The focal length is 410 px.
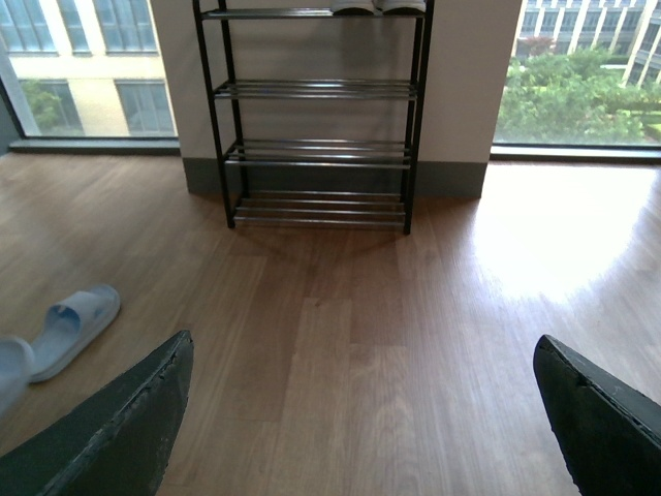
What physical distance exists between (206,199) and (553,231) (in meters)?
1.031

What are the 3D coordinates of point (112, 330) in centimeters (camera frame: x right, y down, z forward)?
(-43.5, 15.3, 81.2)

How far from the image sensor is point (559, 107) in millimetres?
1526

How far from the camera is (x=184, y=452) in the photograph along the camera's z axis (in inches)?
23.71

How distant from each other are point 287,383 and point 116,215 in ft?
2.730

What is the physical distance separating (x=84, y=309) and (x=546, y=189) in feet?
4.482

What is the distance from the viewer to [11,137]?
164.3 centimetres

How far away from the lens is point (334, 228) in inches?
45.41

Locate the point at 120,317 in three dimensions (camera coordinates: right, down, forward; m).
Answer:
(-0.434, 0.134, 0.844)

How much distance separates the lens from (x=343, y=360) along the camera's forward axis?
74.8 centimetres

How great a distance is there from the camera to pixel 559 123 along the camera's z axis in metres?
1.551

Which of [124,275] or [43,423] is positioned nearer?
[43,423]

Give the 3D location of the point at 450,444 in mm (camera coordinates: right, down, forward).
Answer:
(179, 286, 609)

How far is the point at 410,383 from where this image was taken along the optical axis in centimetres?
70.1

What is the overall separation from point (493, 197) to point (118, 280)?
1102mm

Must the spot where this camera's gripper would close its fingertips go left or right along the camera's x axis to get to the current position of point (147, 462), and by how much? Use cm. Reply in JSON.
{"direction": "left", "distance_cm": 4.3}

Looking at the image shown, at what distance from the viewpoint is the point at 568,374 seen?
86 mm

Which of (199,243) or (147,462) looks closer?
(147,462)

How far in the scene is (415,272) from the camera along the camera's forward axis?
0.973 metres

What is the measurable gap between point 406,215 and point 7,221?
45.16 inches

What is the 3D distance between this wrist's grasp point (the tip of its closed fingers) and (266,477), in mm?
566

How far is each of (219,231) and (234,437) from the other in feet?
2.085

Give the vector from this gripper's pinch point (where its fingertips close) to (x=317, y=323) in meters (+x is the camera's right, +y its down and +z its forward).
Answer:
(-0.035, 0.120, 0.726)

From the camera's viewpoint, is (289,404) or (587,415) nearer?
(587,415)

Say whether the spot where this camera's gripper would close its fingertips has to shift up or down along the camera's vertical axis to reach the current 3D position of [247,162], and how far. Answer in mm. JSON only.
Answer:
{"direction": "up", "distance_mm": 282}

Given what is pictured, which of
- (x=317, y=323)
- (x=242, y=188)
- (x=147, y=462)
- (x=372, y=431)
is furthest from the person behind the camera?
(x=242, y=188)

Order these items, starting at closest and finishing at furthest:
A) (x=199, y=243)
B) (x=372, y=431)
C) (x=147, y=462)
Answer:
(x=147, y=462), (x=372, y=431), (x=199, y=243)
